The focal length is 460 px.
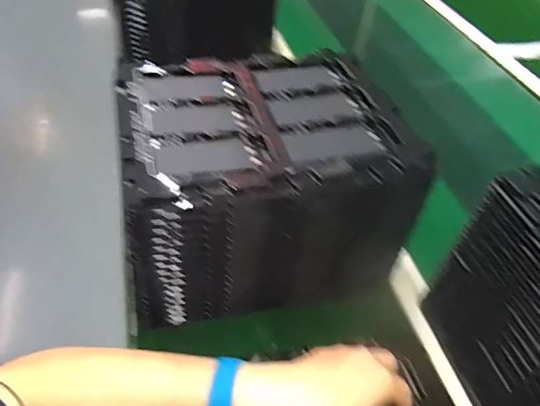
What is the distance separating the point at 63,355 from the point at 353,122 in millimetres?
335

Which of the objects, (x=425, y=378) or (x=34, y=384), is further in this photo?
(x=425, y=378)

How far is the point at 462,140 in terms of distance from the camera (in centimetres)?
90.2

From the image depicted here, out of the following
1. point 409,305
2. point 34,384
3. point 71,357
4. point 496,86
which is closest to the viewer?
point 34,384

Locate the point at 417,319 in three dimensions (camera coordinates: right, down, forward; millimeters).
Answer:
(153, 122, 493)

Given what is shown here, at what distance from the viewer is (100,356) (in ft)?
1.163

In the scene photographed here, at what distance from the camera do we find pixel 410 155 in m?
0.424

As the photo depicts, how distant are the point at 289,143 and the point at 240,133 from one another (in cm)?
4.7

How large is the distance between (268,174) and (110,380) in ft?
0.667

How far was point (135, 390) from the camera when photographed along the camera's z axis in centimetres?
33.1

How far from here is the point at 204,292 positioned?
1.488 feet

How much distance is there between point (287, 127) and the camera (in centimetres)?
44.1

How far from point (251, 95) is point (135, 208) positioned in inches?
7.48

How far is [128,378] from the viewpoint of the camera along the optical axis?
0.335 meters

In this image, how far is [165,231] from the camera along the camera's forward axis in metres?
0.390

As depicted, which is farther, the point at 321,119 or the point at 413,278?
the point at 413,278

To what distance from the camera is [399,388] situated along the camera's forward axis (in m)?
0.382

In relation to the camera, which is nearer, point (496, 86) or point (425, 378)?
point (425, 378)

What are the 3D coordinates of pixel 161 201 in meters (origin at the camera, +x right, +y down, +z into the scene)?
(-0.087, -0.001, 0.361)

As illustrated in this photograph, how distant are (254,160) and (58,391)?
0.244 metres

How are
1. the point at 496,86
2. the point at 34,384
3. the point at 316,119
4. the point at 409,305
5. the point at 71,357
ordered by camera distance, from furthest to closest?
the point at 496,86 → the point at 409,305 → the point at 316,119 → the point at 71,357 → the point at 34,384

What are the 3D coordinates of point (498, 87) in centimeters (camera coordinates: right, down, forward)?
(39.3, -19.8, 85.1)

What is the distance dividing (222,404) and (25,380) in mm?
151
